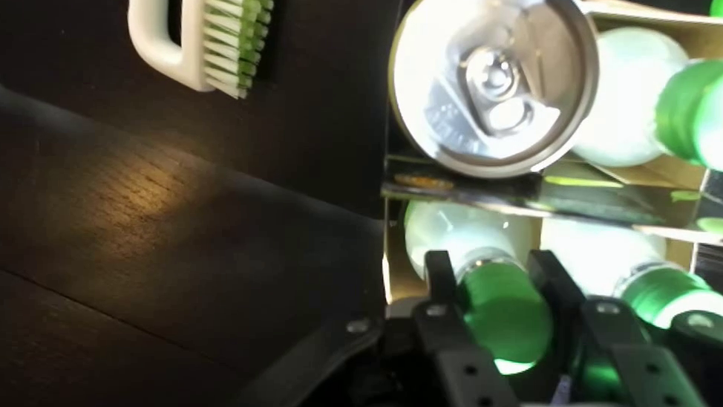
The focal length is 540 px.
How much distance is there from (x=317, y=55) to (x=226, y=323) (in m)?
0.17

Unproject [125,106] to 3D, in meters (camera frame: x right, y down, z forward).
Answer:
(-0.128, -0.053, 0.309)

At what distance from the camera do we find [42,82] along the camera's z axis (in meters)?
0.31

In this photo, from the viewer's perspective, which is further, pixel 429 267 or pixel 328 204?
pixel 328 204

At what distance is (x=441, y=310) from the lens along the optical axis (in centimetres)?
12.5

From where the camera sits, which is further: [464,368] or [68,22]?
[68,22]

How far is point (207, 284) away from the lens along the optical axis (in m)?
0.33

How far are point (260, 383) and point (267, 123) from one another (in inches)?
8.64

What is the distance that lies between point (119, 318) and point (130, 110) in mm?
130

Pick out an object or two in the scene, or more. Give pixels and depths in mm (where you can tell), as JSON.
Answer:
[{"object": "brush", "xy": [191, 34], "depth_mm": 258}, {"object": "dark green cardboard carton", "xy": [607, 205]}, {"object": "green-capped translucent bottle", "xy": [507, 316], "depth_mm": 137}, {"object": "can", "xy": [496, 71]}]

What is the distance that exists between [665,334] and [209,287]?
10.59 inches

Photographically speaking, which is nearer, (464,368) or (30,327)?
(464,368)

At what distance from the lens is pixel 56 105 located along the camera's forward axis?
0.31 metres

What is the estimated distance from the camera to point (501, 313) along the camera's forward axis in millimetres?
137

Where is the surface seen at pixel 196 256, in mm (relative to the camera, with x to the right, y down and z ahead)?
(-98, 32, 329)

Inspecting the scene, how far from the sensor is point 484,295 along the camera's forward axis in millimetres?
139

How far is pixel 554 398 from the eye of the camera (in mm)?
323

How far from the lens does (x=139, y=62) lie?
0.30m
